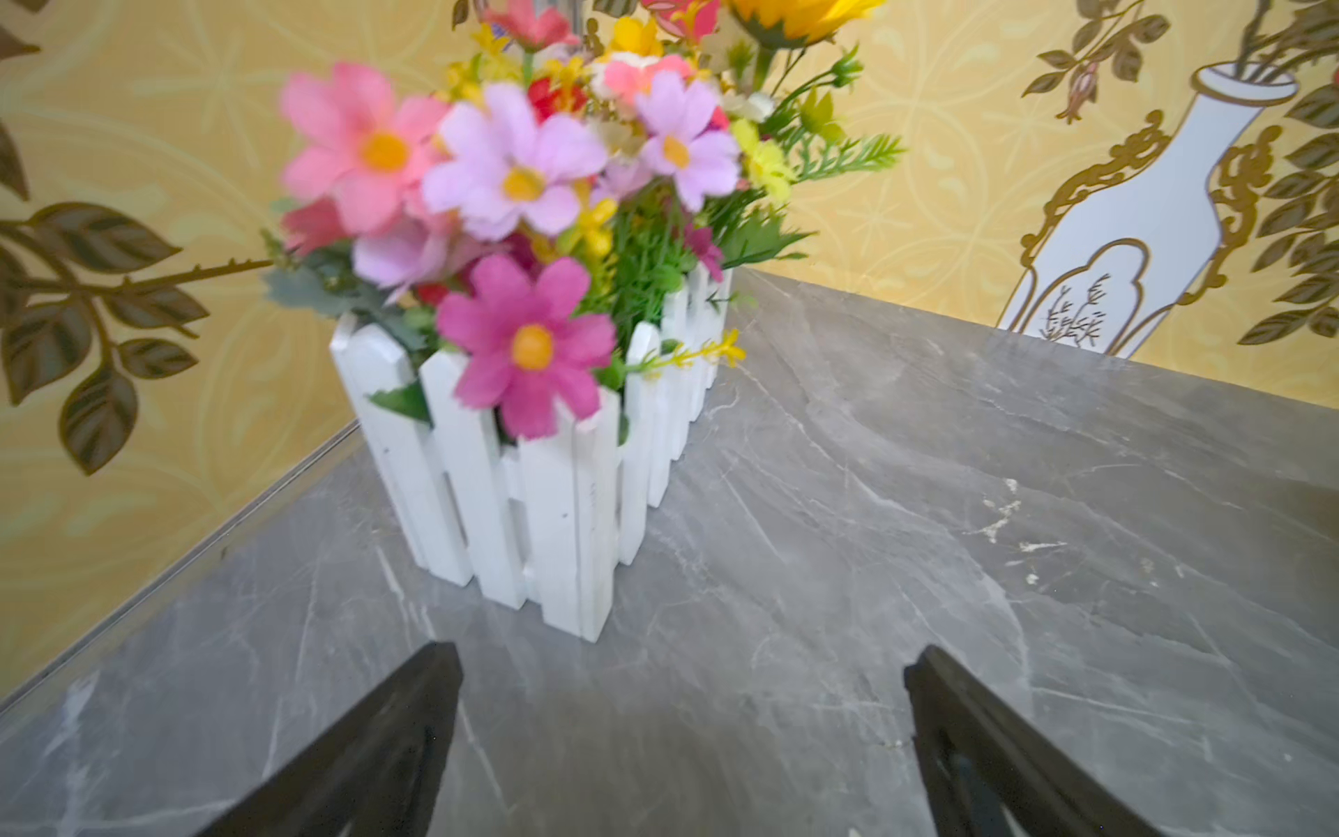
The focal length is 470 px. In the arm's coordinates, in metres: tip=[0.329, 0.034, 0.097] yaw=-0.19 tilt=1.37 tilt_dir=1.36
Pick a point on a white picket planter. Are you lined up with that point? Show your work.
White picket planter: pixel (527, 515)
Going straight down, the gripper lands at: (644, 813)
Offset right in the image ≈ -0.046 m
Offset up in the image ≈ 0.059 m
Image right, in the arm's axes = (cos(yaw), sin(yaw)) = (cos(-0.19), sin(-0.19)) = (0.982, -0.189)
Image up, in the arm's axes = (-sin(yaw), cos(yaw)) = (0.189, 0.982)
Move = offset right × image right + offset up × image up = -0.046 × (0.982, -0.189) + 0.059 × (0.189, 0.982) = (-0.034, 0.067) m
Target = tip + move = (0.329, 0.034) + (-0.034, 0.067) = (0.295, 0.101) m
Length of the move = √((-0.034)² + 0.067²) = 0.075 m
Lined up (within 0.02 m)? 0.075 ≥ 0.02, so no
